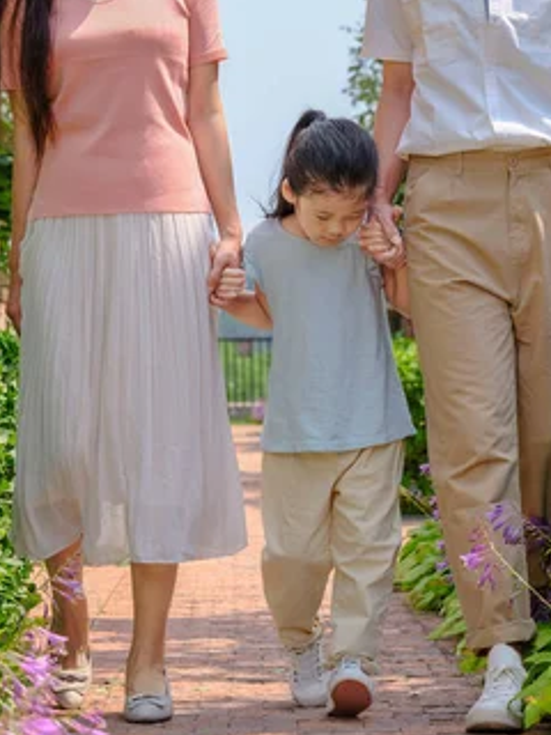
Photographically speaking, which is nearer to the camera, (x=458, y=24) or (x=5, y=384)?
(x=458, y=24)

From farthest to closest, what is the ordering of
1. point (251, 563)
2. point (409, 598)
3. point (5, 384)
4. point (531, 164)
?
point (251, 563) → point (409, 598) → point (5, 384) → point (531, 164)

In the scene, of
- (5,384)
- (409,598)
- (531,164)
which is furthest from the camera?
(409,598)

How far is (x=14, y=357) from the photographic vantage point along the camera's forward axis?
6.40m

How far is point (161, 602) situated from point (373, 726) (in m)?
0.58

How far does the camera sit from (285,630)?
5.18m

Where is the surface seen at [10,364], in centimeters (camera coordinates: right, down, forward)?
(-80, -1, 629)

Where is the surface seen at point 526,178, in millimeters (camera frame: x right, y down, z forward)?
(586, -441, 4845)

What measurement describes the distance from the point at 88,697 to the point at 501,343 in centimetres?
141

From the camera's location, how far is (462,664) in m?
5.54

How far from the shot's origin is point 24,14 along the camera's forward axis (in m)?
4.97

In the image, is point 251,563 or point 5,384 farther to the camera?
point 251,563

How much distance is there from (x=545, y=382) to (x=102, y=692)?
1451 mm

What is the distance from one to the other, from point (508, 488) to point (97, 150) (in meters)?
1.25

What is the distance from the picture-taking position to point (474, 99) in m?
4.84

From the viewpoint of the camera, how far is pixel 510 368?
16.1ft

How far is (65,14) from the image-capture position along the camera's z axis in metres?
4.97

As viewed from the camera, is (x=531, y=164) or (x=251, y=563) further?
(x=251, y=563)

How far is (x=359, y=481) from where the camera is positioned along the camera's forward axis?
5104 millimetres

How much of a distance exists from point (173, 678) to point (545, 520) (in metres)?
1.34

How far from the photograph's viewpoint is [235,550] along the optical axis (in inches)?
200

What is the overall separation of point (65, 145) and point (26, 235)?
0.26 metres

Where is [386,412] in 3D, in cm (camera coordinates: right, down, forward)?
(27, 11, 512)
